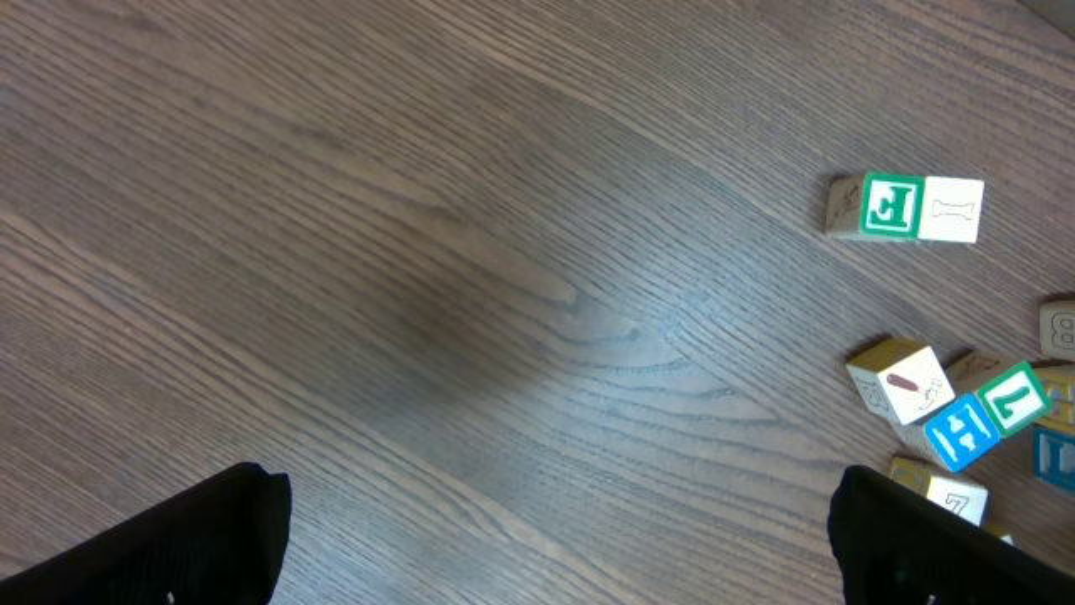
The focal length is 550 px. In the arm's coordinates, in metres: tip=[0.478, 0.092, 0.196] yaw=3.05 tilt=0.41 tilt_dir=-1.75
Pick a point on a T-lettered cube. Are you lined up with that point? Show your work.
T-lettered cube: at (897, 372)
Going straight down, the gripper lands at: (523, 350)
Offset right in the picture: about 0.186 m
Offset up in the picture: about -0.005 m
Picture right, in the arm's axes = (cos(yaw), sin(yaw)) = (cos(3.05), sin(3.05)) = (-0.996, 0.091)
Picture up, in the arm's axes = (-sin(yaw), cos(yaw)) = (-0.091, -0.996)
Move = offset right * picture right + offset up * picture up = 0.186 * (-0.996, 0.091) + (-0.005) * (-0.091, -0.996) = (-0.185, 0.022) m
Target = tip + move = (0.478, 0.092) + (-0.185, 0.022) = (0.293, 0.114) m
Length of the move = sqrt((-0.185)^2 + 0.022^2) = 0.186 m
Lined up (within 0.02 m)? 0.186 >= 0.02, so no
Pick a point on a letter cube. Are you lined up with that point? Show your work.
Letter cube: at (886, 207)
Going straight down, the gripper lands at: (523, 350)
Offset right in the picture: about 0.175 m
Offset up in the picture: about 0.076 m
Picture right, in the arm's axes = (cos(yaw), sin(yaw)) = (cos(3.05), sin(3.05)) = (-0.996, 0.091)
Picture up, in the arm's axes = (-sin(yaw), cos(yaw)) = (-0.091, -0.996)
Move = offset right * picture right + offset up * picture up = 0.175 * (-0.996, 0.091) + 0.076 * (-0.091, -0.996) = (-0.181, -0.060) m
Target = tip + move = (0.478, 0.092) + (-0.181, -0.060) = (0.297, 0.032) m
Length of the move = sqrt((-0.181)^2 + (-0.060)^2) = 0.191 m
Lined up (within 0.02 m)? 0.191 >= 0.02, so no
